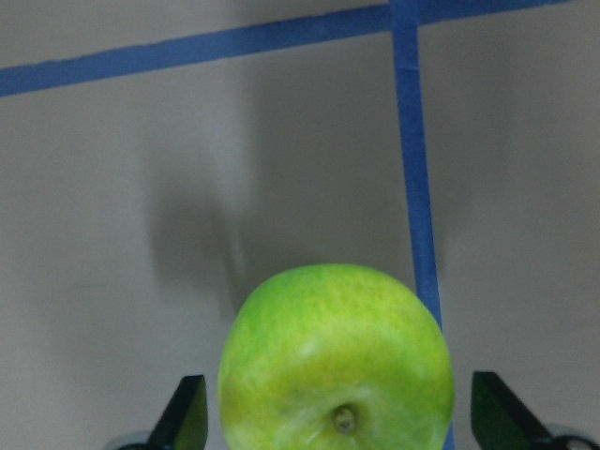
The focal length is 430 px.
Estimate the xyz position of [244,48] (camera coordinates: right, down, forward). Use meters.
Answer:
(-0.022, -0.068, 0.166)

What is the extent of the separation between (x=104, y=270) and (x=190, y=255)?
0.122 ft

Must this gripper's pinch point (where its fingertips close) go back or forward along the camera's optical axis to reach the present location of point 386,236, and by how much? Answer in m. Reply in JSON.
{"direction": "forward", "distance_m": 0.028}

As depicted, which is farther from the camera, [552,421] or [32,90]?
[552,421]

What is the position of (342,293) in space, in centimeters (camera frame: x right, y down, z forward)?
(1.3, 2.2, 13.9)

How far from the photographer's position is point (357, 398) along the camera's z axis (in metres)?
0.131

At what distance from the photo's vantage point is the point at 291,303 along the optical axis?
140 millimetres

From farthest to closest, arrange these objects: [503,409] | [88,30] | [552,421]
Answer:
[552,421] → [88,30] → [503,409]

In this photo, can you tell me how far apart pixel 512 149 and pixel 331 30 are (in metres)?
0.089

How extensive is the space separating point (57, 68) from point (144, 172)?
49mm

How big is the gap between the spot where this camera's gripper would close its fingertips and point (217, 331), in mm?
62

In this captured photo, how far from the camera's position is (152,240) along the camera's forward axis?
0.600 ft

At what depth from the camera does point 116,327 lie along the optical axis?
0.629 ft

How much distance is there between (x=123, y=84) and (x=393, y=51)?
105 millimetres

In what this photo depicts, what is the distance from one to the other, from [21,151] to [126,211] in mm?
46

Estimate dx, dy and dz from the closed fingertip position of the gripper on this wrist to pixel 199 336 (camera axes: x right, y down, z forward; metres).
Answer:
(-0.059, -0.008, 0.035)

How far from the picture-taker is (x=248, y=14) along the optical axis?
0.163m

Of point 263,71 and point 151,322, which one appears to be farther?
point 151,322

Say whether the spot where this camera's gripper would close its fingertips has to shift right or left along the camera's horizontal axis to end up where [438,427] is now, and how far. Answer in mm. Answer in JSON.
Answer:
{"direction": "right", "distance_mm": 31}

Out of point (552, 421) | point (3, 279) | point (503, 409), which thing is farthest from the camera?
point (552, 421)

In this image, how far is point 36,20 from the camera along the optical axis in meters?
0.159

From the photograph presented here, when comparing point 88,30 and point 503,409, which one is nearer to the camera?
point 503,409

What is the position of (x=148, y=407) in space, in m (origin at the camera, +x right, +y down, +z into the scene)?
(-0.072, 0.084, 0.202)

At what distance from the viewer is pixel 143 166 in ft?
0.574

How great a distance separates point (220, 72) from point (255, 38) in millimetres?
18

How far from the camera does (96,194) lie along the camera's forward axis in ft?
0.580

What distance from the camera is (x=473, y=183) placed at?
0.605 ft
